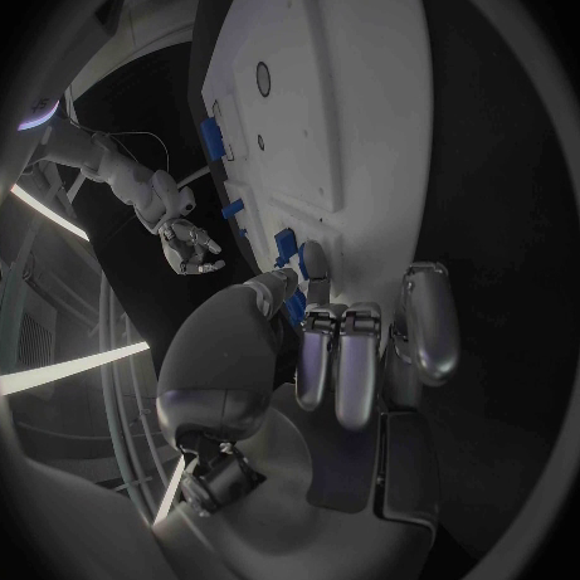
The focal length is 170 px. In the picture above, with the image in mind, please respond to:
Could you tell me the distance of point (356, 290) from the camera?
132mm

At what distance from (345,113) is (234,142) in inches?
6.47

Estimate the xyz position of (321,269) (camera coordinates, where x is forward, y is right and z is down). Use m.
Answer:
(0.134, 0.025, -0.013)

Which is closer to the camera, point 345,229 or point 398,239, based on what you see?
point 398,239

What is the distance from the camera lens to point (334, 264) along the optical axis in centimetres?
13.0

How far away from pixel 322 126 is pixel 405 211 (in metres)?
0.06

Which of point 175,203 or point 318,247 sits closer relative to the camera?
point 318,247

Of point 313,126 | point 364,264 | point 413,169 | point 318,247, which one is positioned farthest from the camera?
point 318,247

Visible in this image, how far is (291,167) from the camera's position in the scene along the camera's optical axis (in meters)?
0.12

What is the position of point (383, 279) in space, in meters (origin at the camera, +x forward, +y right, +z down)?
(0.102, 0.060, -0.005)

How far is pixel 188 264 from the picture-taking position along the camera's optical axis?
0.35 m

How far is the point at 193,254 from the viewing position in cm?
37.4

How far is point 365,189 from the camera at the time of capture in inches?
3.26

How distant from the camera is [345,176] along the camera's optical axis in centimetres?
9.1

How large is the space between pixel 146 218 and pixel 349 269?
43.6cm

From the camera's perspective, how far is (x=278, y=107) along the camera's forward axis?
93 millimetres

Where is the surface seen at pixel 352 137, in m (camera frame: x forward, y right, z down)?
(0.072, 0.033, -0.064)

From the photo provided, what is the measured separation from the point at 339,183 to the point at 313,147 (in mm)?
23

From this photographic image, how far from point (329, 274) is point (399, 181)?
83 mm

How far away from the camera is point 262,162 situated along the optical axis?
6.09 inches

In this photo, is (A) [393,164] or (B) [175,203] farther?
(B) [175,203]

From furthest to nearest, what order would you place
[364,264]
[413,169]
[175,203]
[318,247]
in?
1. [175,203]
2. [318,247]
3. [364,264]
4. [413,169]

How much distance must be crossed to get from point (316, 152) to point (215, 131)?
0.24 meters
